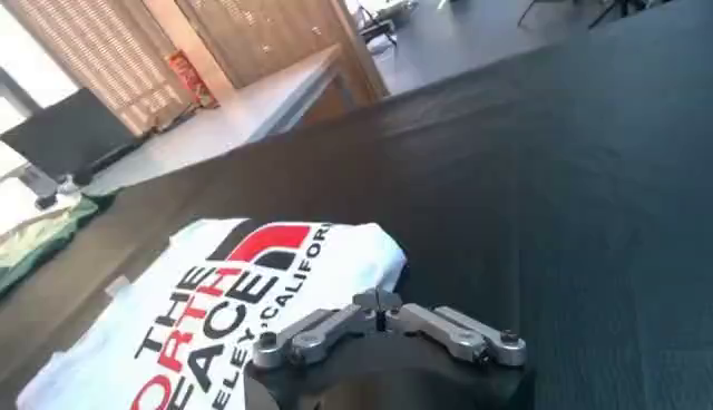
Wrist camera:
(1) When you look at this picture and think about how far things are from the camera, which would you say is nearer, the point at (516, 269) or the point at (331, 218)? Return JSON.
Solution: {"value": "point at (516, 269)"}
(2) i need the depth for the point at (564, 58)
[m] Return JSON.
Solution: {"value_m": 0.374}
(3) what is distance of the point at (445, 49) to the camera
[m] Return JSON.
Solution: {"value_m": 3.300}
